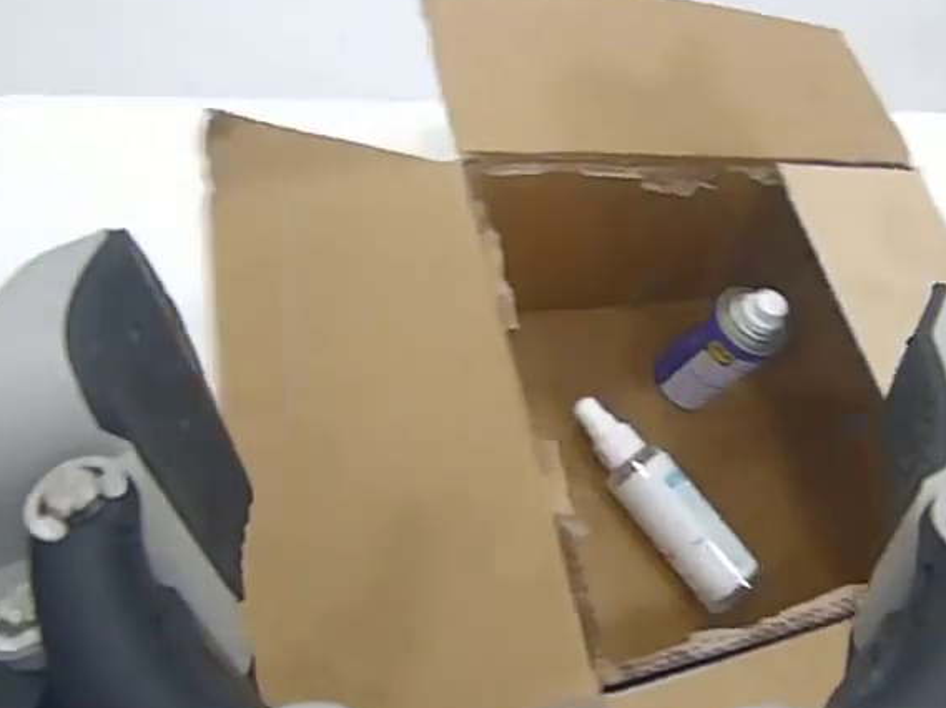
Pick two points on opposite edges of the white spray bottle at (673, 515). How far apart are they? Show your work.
Real size ≈ 14.0 cm
Edges: (579, 399), (739, 595)
Size in pixels = √((739 − 579)² + (595 − 399)²) = 253 px
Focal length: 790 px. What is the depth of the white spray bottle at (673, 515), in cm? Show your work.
Depth = focal length × real size ÷ size in pixels = 790 × 14.0 ÷ 253 = 43.7 cm
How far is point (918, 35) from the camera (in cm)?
221.4
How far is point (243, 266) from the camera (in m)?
0.27
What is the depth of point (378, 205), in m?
0.33
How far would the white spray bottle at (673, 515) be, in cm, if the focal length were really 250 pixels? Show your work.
Depth = focal length × real size ÷ size in pixels = 250 × 14.0 ÷ 253 = 13.8 cm
